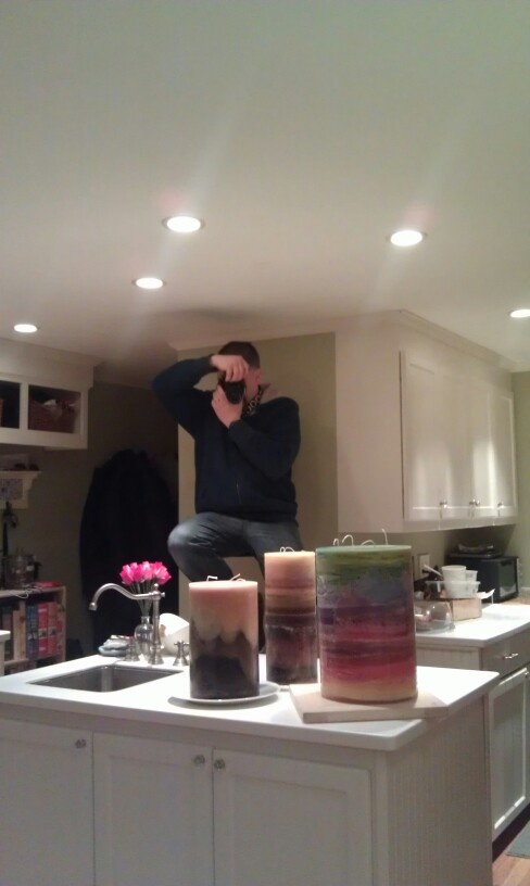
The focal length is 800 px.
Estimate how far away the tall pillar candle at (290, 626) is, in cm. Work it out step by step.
Opposite edges: (288, 550), (292, 683)
Actual size ≈ 32.5 cm
Size in pixels = √((292 − 288)² + (683 − 550)²) = 133 px
Depth = focal length × actual size / size in pixels = 800 × 32.5 / 133 = 195.5 cm
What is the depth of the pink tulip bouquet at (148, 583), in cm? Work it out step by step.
Opposite edges: (119, 576), (171, 576)
Actual size ≈ 16.2 cm
Size in pixels = 171 − 119 = 52 px
Depth = focal length × actual size / size in pixels = 800 × 16.2 / 52 = 249.2 cm
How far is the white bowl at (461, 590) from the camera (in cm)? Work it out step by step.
Opposite edges: (444, 588), (478, 588)
Actual size ≈ 16.0 cm
Size in pixels = 478 − 444 = 34 px
Depth = focal length × actual size / size in pixels = 800 × 16.0 / 34 = 376.5 cm
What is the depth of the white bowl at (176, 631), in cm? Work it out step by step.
Opposite edges: (172, 613), (172, 655)
Actual size ≈ 13.0 cm
Size in pixels = 655 − 613 = 42 px
Depth = focal length × actual size / size in pixels = 800 × 13.0 / 42 = 247.6 cm
